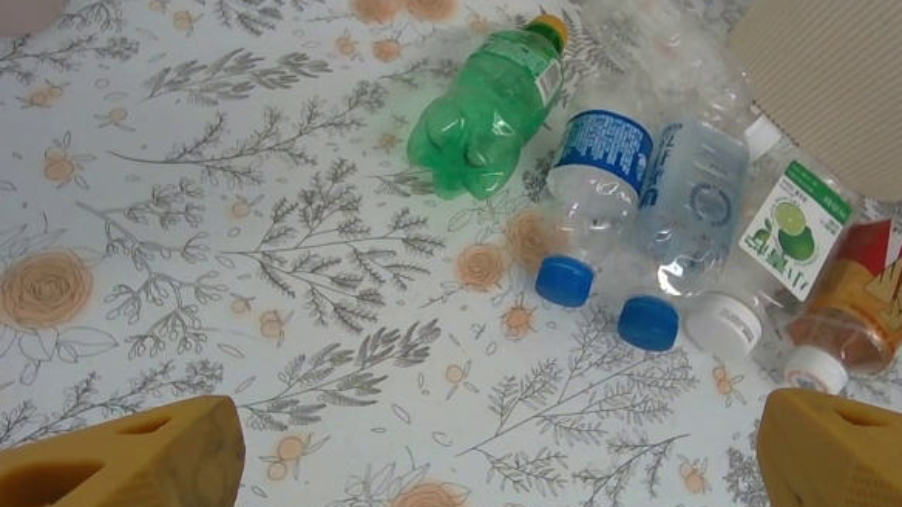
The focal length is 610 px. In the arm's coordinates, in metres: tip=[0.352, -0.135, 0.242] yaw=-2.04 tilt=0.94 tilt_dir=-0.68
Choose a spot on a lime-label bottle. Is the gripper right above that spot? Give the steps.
Lime-label bottle: at (780, 243)
Spot straight below the gripper: (370, 480)
Error right in the picture ≈ 0.240 m
Error up in the picture ≈ 0.133 m
Picture right, in the arm's axes = (cos(yaw), sin(yaw)) = (cos(-2.04), sin(-2.04)) = (-0.452, -0.892)
Picture up, in the arm's axes = (-sin(yaw), cos(yaw)) = (0.892, -0.452)
Move = error right × picture right + error up × picture up = 0.240 × (-0.452, -0.892) + 0.133 × (0.892, -0.452) = (0.010, -0.274) m
Target = tip + move = (0.352, -0.135) + (0.010, -0.274) = (0.362, -0.409) m
Distance to move = √(0.010² + (-0.274)²) = 0.274 m
Lined up (within 0.02 m)? 0.274 ≥ 0.02, so no
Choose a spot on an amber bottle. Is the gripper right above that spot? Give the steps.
Amber bottle: at (873, 297)
Spot straight below the gripper: (370, 480)
Error right in the picture ≈ 0.284 m
Error up in the picture ≈ 0.096 m
Picture right, in the arm's axes = (cos(yaw), sin(yaw)) = (cos(-2.04), sin(-2.04)) = (-0.452, -0.892)
Picture up, in the arm's axes = (-sin(yaw), cos(yaw)) = (0.892, -0.452)
Move = error right × picture right + error up × picture up = 0.284 × (-0.452, -0.892) + 0.096 × (0.892, -0.452) = (-0.043, -0.297) m
Target = tip + move = (0.352, -0.135) + (-0.043, -0.297) = (0.309, -0.432) m
Distance to move = √((-0.043)² + (-0.297)²) = 0.300 m
Lined up (within 0.02 m)? 0.300 ≥ 0.02, so no
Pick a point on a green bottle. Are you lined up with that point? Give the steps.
Green bottle: at (491, 112)
Spot straight below the gripper: (370, 480)
Error right in the picture ≈ 0.046 m
Error up in the picture ≈ 0.179 m
Picture right, in the arm's axes = (cos(yaw), sin(yaw)) = (cos(-2.04), sin(-2.04)) = (-0.452, -0.892)
Picture up, in the arm's axes = (-sin(yaw), cos(yaw)) = (0.892, -0.452)
Move = error right × picture right + error up × picture up = 0.046 × (-0.452, -0.892) + 0.179 × (0.892, -0.452) = (0.139, -0.122) m
Target = tip + move = (0.352, -0.135) + (0.139, -0.122) = (0.491, -0.257) m
Distance to move = √(0.139² + (-0.122)²) = 0.185 m
Lined up (within 0.02 m)? 0.185 ≥ 0.02, so no
